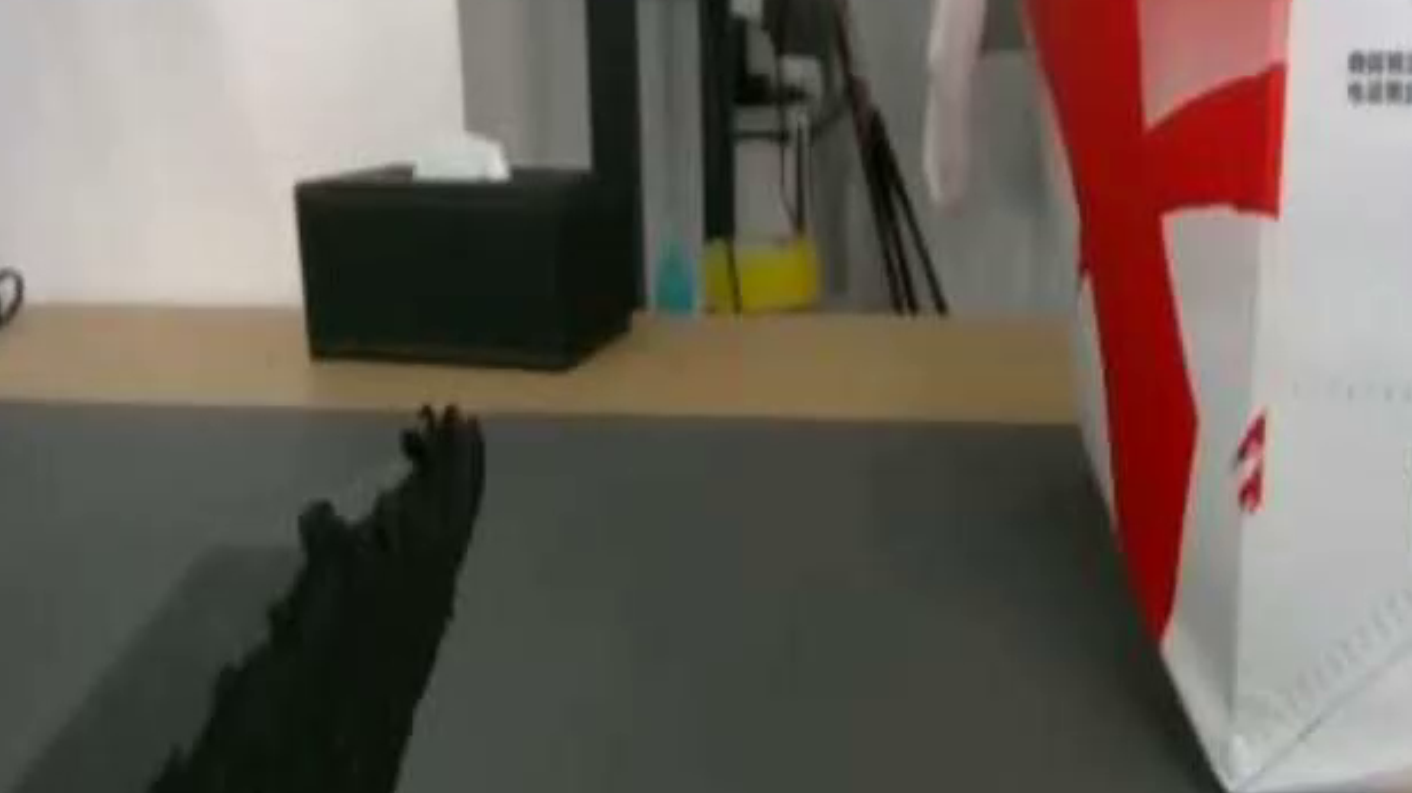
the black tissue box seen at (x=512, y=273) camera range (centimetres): 72.4
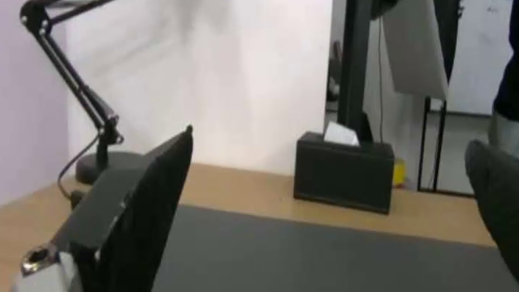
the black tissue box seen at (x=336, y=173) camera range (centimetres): 69.6
